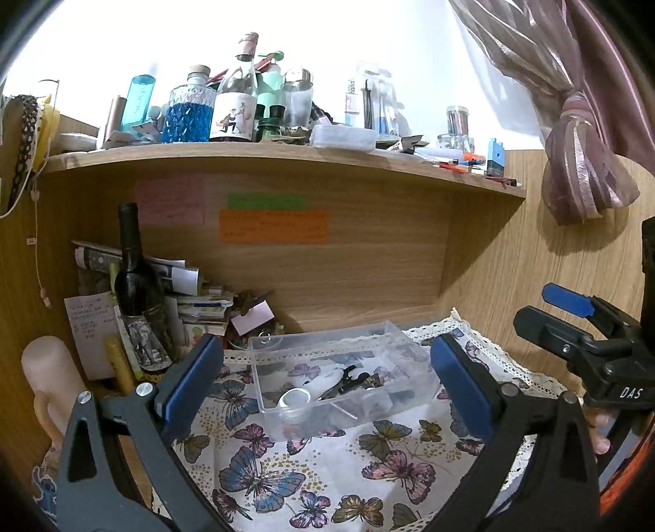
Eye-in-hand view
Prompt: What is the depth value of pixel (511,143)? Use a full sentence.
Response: Pixel (511,143) appears at a camera distance of 39.9 centimeters.

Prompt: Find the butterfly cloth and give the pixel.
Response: (328,463)

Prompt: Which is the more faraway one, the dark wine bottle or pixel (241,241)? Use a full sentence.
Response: Checking the dark wine bottle against pixel (241,241), the farther from the camera turns out to be pixel (241,241).

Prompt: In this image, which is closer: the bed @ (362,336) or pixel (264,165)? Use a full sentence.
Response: This image doesn't seem to have a bed in it.

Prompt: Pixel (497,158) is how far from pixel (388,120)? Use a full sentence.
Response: From pixel (388,120) to pixel (497,158) it is 23.3 centimeters.

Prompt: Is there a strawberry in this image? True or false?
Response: false

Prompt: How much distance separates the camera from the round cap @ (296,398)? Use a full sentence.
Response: The round cap @ (296,398) sits 29.0 centimeters from the camera.

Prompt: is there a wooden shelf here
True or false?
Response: true

